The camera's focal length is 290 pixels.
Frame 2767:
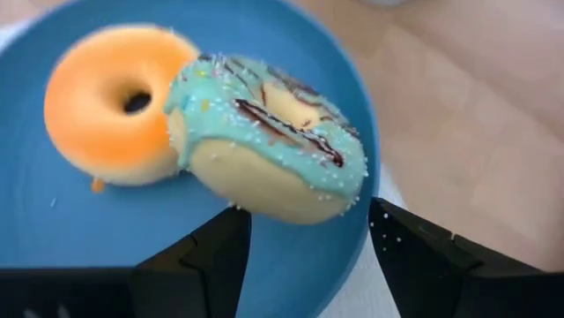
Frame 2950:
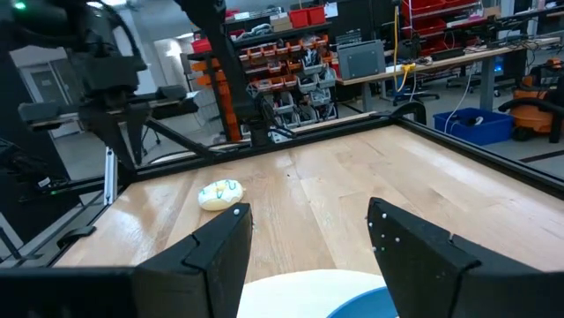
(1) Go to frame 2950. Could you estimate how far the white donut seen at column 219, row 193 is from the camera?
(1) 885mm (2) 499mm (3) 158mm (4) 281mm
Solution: 2
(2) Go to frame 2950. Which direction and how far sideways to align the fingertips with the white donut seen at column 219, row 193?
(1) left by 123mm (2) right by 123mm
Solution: 1
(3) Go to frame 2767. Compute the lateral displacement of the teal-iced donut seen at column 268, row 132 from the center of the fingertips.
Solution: Left by 15mm.
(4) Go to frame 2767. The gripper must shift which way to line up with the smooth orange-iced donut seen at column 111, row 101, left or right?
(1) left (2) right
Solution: 1
